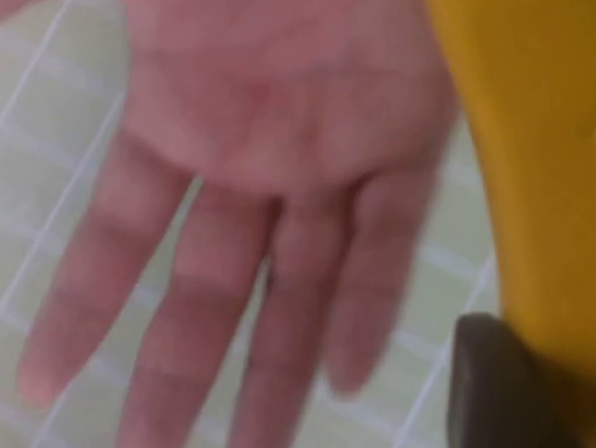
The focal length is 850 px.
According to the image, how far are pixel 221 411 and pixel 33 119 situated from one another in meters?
0.17

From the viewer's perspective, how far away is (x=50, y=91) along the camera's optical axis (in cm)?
43.2

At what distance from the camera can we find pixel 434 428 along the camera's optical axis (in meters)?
0.38

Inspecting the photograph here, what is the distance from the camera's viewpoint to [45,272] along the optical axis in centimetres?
41.8

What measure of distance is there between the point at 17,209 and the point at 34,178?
0.02 metres

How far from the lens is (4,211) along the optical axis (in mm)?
425

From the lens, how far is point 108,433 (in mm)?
402

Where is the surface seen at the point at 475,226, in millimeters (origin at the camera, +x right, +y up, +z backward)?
(80, -1, -387)

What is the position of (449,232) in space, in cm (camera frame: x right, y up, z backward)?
(6.9, -0.4, -38.8)

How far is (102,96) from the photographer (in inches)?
16.76

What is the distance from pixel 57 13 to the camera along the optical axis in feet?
1.44

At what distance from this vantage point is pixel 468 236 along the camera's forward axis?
38.7 centimetres

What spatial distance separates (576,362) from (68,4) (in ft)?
1.28
